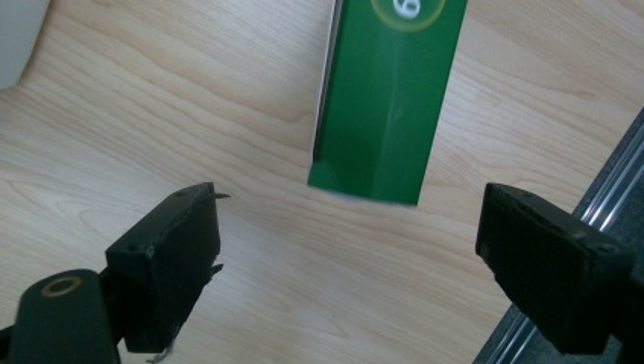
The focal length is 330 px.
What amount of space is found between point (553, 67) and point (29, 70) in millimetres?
328

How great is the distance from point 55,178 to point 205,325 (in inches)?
5.49

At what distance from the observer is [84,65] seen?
19.8cm

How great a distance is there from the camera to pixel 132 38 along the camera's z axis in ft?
0.644

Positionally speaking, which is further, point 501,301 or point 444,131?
point 501,301

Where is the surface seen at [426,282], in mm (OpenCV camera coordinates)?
(76, 74, 240)

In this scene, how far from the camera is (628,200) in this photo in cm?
23.7

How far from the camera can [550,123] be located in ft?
0.729

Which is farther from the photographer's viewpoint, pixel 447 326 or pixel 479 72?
pixel 447 326

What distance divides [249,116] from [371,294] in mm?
151

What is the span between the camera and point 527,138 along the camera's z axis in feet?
0.732

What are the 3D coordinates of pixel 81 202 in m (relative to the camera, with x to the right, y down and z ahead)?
(-0.157, 0.014, 0.214)

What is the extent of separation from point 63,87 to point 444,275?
28.0 cm

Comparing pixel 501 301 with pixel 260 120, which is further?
pixel 501 301

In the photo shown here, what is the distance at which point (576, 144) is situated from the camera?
0.226 meters

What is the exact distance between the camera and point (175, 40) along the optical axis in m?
0.198

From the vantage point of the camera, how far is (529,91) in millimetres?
217

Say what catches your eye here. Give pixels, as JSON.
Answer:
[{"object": "green carton", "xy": [383, 99]}]
